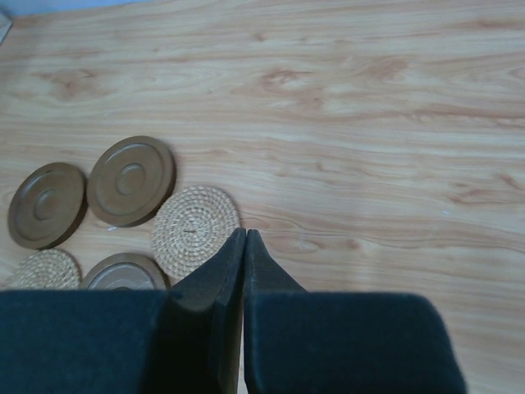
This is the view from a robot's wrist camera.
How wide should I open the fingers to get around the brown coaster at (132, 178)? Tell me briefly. About 108 millimetres across.
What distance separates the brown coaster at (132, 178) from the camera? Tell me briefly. Somewhere near 364 millimetres.
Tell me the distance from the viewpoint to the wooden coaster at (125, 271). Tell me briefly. 331 millimetres, roughly.
